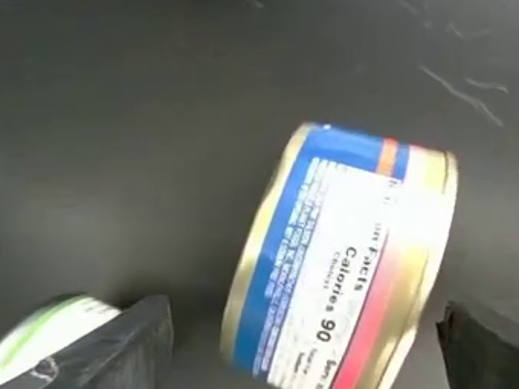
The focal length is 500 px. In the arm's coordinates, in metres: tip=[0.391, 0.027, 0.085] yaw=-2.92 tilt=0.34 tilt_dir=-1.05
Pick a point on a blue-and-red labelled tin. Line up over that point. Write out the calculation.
Blue-and-red labelled tin: at (347, 241)
Spot straight below the gripper: (316, 313)
Error right in the picture ≈ 0.007 m
Error up in the picture ≈ 0.017 m
Picture right, in the arm's axes = (cos(yaw), sin(yaw)) = (cos(-2.92), sin(-2.92)) = (-0.976, -0.220)
Picture up, in the arm's axes = (-sin(yaw), cos(yaw)) = (0.220, -0.976)
Move = error right × picture right + error up × picture up = 0.007 × (-0.976, -0.220) + 0.017 × (0.220, -0.976) = (-0.003, -0.018) m
New position = tip + move = (0.391, 0.027) + (-0.003, -0.018) = (0.388, 0.009) m
Distance to move = √((-0.003)² + (-0.018)²) = 0.018 m
Lined up before moving (within 0.02 m)? 0.018 < 0.02, so yes
